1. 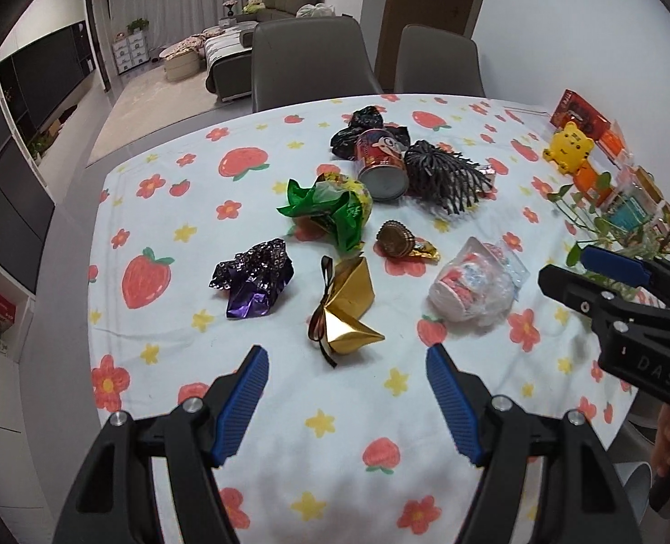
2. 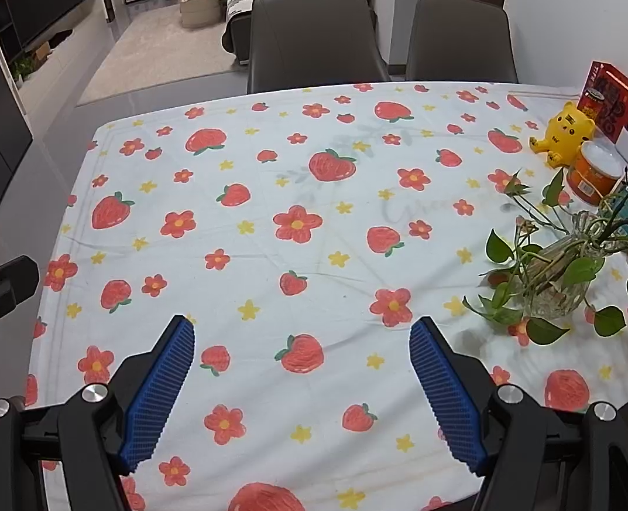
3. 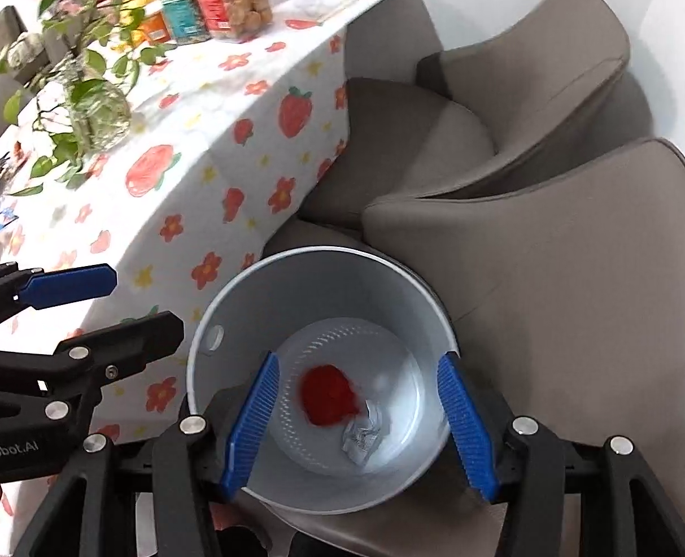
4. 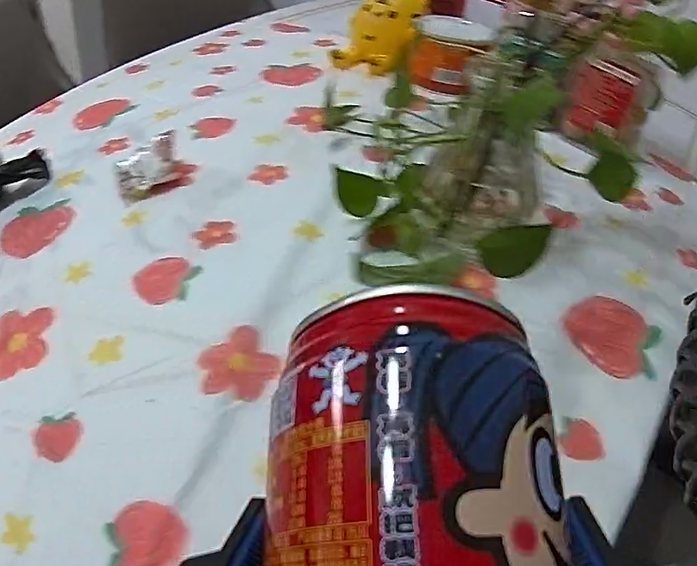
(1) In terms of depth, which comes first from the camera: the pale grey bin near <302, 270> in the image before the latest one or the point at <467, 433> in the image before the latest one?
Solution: the point at <467, 433> in the image before the latest one
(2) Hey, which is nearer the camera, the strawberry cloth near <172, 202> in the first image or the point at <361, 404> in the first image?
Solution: the point at <361, 404> in the first image
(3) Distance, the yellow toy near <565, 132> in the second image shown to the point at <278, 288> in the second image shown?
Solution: approximately 619 mm
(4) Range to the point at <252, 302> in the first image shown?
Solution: approximately 265 mm
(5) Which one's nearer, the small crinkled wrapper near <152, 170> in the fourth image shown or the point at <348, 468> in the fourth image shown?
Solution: the point at <348, 468> in the fourth image shown
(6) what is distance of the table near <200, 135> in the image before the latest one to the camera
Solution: approximately 364 mm
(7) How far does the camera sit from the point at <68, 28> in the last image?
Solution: approximately 1898 mm
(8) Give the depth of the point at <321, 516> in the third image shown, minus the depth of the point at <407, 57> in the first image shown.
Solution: -444 mm
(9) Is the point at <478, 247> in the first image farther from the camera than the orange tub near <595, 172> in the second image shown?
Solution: no
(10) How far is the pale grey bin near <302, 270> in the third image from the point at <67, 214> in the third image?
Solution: approximately 330 mm
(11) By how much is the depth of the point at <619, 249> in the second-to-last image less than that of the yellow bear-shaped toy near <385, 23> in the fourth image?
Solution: 426 mm
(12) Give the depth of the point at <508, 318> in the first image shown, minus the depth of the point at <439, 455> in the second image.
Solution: -47 mm
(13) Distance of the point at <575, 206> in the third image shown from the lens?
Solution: approximately 270 mm
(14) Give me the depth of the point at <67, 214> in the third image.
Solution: approximately 342 mm
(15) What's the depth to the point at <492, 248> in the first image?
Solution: approximately 327 mm
